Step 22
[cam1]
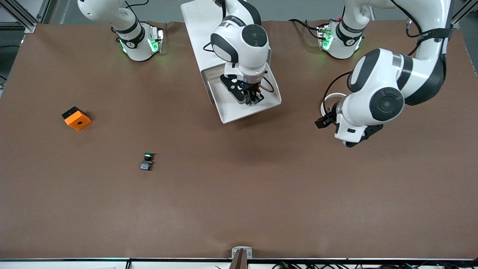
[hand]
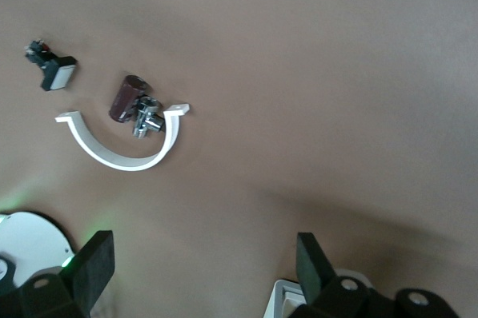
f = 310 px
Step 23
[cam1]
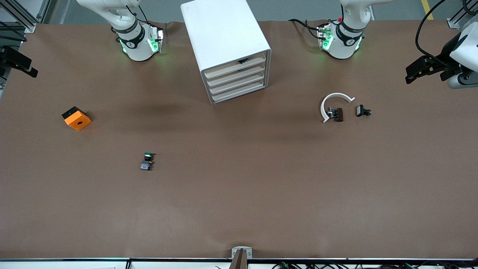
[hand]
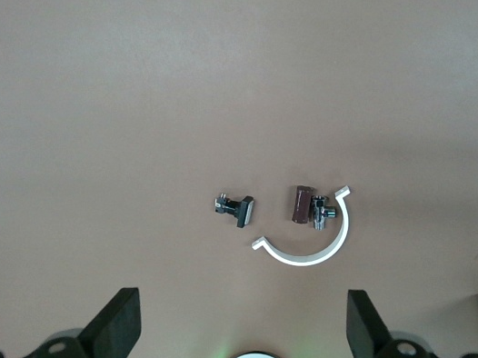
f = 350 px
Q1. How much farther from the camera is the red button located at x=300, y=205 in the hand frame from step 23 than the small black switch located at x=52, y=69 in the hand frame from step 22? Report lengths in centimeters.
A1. 20.2 cm

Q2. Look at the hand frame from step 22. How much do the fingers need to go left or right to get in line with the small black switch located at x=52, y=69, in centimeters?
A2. 21.3 cm to the left

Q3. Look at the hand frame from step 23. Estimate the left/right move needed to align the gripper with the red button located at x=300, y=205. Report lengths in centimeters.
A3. 6.9 cm to the right

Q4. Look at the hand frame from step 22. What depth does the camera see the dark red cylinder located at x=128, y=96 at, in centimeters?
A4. about 39.6 cm

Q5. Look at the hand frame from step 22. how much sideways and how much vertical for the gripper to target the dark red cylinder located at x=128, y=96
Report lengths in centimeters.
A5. 11.2 cm to the left, 8.7 cm up

